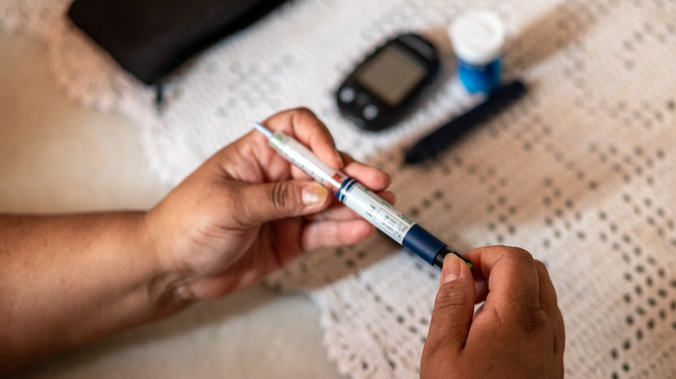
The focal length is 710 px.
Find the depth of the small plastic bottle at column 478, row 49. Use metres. about 0.446 metres
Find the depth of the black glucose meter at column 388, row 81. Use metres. about 0.481 metres
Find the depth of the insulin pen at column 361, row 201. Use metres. about 0.400 metres
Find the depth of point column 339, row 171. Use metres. about 0.416 metres
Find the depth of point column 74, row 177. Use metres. about 0.503 metres
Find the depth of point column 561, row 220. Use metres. about 0.446 metres
